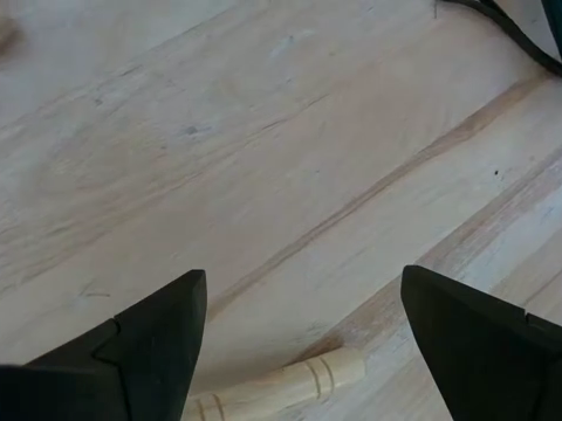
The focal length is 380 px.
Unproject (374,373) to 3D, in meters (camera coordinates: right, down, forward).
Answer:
(0.047, 0.083, 0.193)

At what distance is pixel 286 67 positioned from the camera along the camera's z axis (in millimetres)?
154

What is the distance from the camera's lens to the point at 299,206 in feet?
0.540

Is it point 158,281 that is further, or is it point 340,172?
point 340,172

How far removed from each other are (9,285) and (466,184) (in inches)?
8.15

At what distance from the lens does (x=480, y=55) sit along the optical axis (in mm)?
191

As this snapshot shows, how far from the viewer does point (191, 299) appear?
3.48 inches

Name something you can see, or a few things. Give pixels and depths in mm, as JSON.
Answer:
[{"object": "wooden handle", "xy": [281, 384], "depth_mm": 155}]

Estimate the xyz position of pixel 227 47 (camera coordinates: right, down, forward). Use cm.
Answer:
(-2.1, -6.3, 14.5)

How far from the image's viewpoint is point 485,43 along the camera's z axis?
0.192 meters

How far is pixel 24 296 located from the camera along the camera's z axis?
0.424 feet

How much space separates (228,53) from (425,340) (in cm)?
12.0

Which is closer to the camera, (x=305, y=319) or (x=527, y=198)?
(x=305, y=319)

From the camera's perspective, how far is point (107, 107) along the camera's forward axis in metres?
0.132

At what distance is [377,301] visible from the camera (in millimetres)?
187

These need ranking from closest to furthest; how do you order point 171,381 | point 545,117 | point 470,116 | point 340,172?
point 171,381
point 340,172
point 470,116
point 545,117

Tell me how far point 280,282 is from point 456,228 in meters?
0.100
